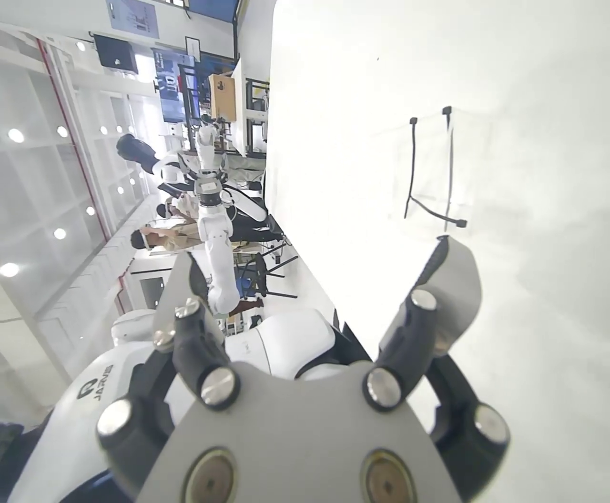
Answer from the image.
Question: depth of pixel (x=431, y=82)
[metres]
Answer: I'd estimate 0.194 m.

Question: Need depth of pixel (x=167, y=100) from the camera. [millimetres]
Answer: Looks like 3866 mm.

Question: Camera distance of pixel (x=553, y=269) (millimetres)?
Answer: The depth is 130 mm.

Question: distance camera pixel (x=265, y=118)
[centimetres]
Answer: 149.5 cm, roughly.

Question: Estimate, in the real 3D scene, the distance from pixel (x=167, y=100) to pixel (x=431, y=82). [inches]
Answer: Somewhere around 203.2 in.

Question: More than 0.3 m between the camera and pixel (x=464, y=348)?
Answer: Nope

